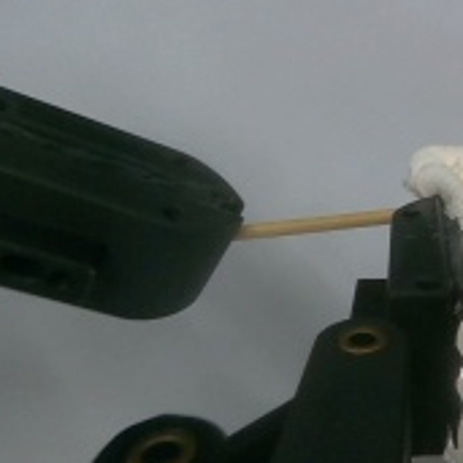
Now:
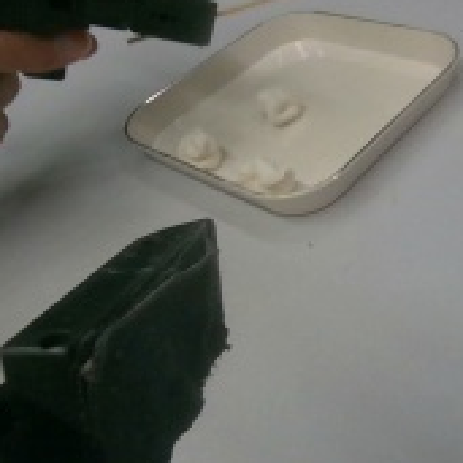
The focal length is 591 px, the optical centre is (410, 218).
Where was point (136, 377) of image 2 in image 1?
on the gripper
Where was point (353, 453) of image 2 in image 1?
out of view
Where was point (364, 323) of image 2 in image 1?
out of view
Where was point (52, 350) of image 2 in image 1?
on the gripper
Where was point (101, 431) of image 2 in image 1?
on the gripper
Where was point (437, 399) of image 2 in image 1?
out of view
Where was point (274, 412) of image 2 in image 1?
out of view
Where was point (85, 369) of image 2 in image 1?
on the gripper
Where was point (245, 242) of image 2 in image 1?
out of view
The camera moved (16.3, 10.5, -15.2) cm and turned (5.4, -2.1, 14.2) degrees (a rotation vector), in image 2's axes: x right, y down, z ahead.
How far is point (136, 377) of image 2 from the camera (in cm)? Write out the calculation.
Match in image 1: it moves with the camera, so can't triangulate
Depth by eye ≈ 6.7 cm
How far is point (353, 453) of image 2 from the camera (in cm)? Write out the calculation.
Match in image 1: out of view, so can't triangulate
Depth by eye ≈ 18.9 cm
